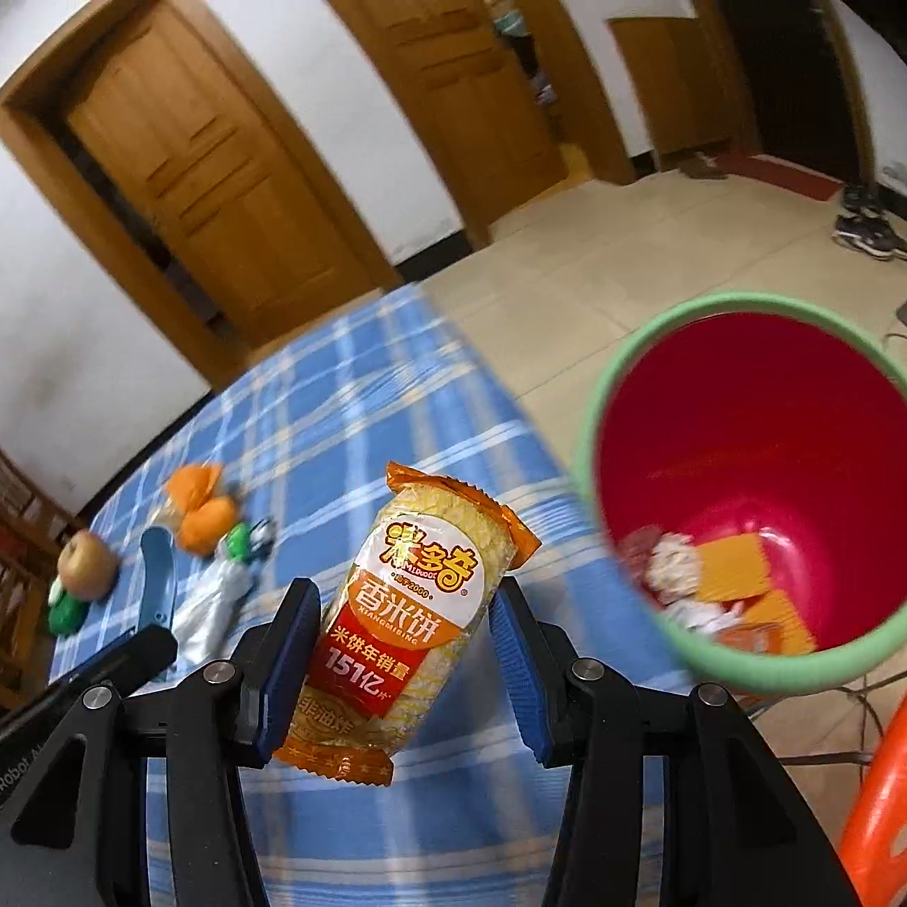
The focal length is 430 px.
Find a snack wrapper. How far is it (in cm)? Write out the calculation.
Pixel: (430, 565)
Endpoints: (330, 604), (459, 657)
Apparent span = √((459 − 330)² + (657 − 604)²) = 139 px
Physical span ≈ 3.6 cm
Depth = focal length × physical span ÷ apparent span = 430 × 3.6 ÷ 139 = 11.1 cm
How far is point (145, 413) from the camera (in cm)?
178.4
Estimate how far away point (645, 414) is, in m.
0.26
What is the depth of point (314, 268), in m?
1.82
